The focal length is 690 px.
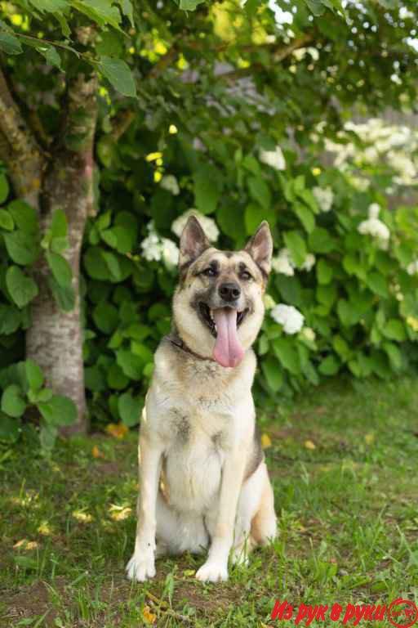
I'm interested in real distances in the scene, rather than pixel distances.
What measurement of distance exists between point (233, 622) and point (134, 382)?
2883 millimetres

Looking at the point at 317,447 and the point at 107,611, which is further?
the point at 317,447

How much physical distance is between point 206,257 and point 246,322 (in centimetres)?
38

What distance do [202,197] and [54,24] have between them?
1.60 m

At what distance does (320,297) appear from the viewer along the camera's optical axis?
605 centimetres

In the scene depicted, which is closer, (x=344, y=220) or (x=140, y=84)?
(x=140, y=84)

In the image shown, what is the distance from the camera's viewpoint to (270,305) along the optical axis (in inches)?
212

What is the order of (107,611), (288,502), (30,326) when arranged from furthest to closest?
1. (30,326)
2. (288,502)
3. (107,611)

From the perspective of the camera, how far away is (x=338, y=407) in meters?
6.04

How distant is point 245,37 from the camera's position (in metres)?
4.95

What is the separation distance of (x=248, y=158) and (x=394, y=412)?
2.53 m

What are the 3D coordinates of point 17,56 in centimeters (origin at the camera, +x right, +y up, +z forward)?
(-114, 153, 408)

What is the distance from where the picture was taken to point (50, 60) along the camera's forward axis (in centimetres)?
242

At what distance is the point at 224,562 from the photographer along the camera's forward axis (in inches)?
120

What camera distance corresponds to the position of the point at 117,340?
5117 mm

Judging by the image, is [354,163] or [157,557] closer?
[157,557]

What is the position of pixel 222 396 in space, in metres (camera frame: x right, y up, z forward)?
(0.06, -0.37, 3.08)

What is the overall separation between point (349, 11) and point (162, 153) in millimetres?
1641

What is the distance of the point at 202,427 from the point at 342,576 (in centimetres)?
95

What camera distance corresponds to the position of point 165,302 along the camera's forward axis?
5.53 m

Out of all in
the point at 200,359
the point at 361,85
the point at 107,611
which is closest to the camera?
the point at 107,611

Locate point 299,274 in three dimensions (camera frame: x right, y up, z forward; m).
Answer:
(0.81, 0.36, 6.18)

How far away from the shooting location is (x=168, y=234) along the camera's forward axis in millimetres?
5320
